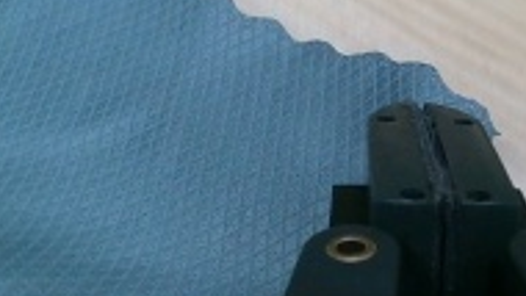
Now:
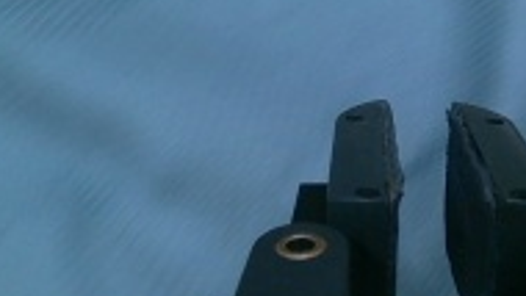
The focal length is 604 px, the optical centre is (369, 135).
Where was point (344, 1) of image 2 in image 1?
[131, 57]
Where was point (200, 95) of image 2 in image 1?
out of view
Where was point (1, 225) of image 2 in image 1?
out of view
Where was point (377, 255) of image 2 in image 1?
on the gripper
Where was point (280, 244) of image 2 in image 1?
on the gripper
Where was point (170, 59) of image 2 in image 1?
out of view
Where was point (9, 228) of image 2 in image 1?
out of view
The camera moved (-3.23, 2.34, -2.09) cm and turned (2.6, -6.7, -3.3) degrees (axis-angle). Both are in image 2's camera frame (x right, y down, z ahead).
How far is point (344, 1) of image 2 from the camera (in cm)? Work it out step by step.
Match in image 1: (131, 57)
Lens distortion: small
With the camera's turn undone = (131, 57) rotated by (-2.6, 6.7, 3.3) degrees = (214, 76)
Shift in x = 214 − 344 = -130 px
Pixels from centre = 214 − 369 = -155 px
Depth = (focal length × move right − pixels from centre × move ahead) ÷ shift = (604 × (-3.23) − (-155) × (-2.09)) ÷ (-130) = (-1950.92 − 323.95) ÷ (-130) = -2274.87 ÷ (-130) = 17.5 cm
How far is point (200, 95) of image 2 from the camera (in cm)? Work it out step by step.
Match in image 1: out of view, so can't triangulate
Depth ≈ 15.7 cm
